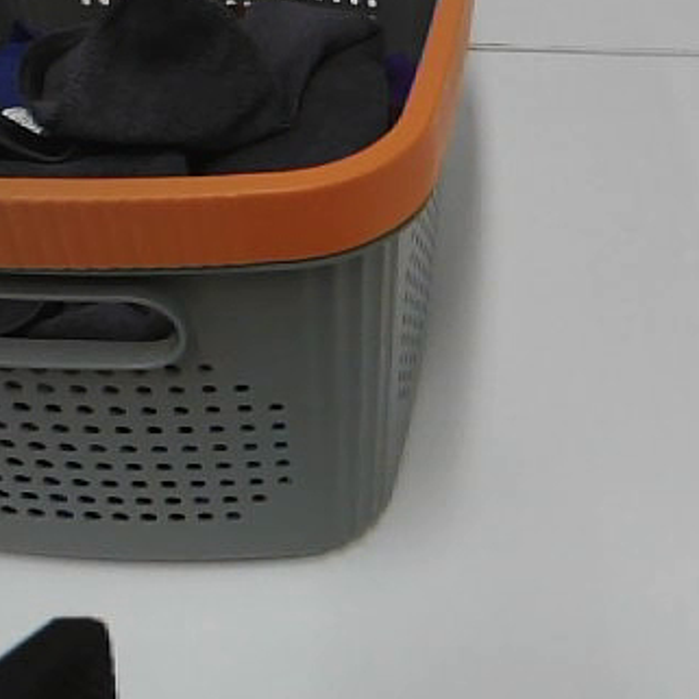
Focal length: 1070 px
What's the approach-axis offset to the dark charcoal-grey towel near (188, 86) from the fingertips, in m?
0.362
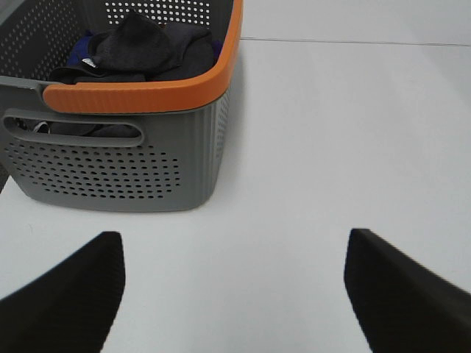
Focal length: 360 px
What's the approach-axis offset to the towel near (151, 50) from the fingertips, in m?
0.364
